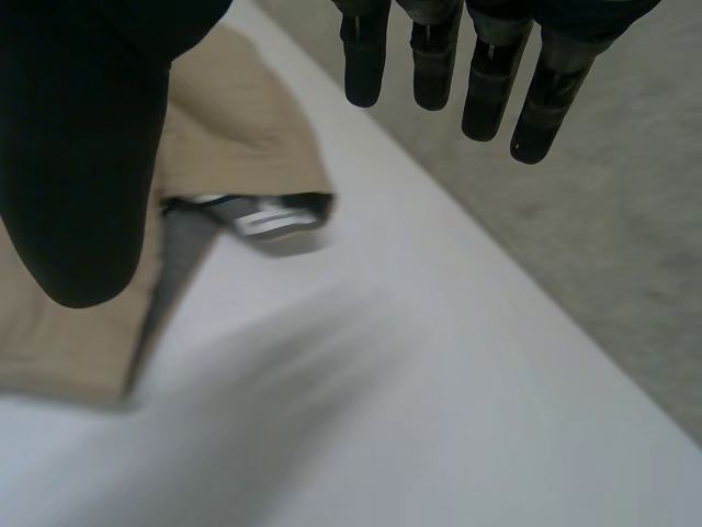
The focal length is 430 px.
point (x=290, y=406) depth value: 29.3cm.
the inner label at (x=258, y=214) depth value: 37.6cm.
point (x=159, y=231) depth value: 33.6cm.
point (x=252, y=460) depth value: 25.4cm.
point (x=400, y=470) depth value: 30.4cm.
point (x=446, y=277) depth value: 53.3cm.
